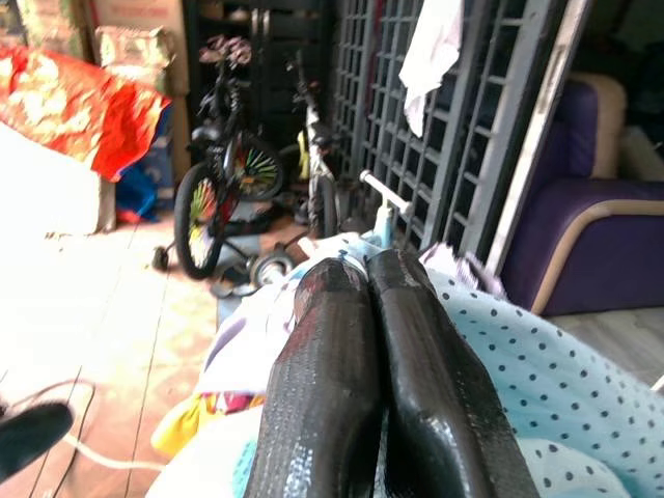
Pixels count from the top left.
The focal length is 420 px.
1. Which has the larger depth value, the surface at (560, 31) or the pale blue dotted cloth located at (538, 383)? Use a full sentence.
Of the pair the surface at (560, 31) and the pale blue dotted cloth located at (538, 383), the one farther out is the surface at (560, 31).
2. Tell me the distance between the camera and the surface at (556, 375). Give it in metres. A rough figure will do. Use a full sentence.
The camera sees the surface at (556, 375) at a depth of 0.12 m.
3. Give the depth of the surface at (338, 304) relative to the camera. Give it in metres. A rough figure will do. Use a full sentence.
The camera is separated from the surface at (338, 304) by 0.07 m.
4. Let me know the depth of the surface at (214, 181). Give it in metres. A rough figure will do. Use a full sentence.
From the lens, the surface at (214, 181) is about 1.52 m away.
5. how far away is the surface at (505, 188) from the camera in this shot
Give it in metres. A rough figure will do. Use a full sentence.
The distance between the camera and the surface at (505, 188) comes out to 1.13 m.
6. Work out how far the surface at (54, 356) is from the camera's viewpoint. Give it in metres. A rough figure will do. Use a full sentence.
The picture puts the surface at (54, 356) at a depth of 1.14 m.
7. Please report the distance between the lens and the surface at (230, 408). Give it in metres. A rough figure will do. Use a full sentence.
The distance from the camera to the surface at (230, 408) is 0.36 m.
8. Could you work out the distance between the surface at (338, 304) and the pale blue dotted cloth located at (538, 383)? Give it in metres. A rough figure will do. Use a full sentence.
Measured point to point, the surface at (338, 304) and the pale blue dotted cloth located at (538, 383) are 0.08 m apart.
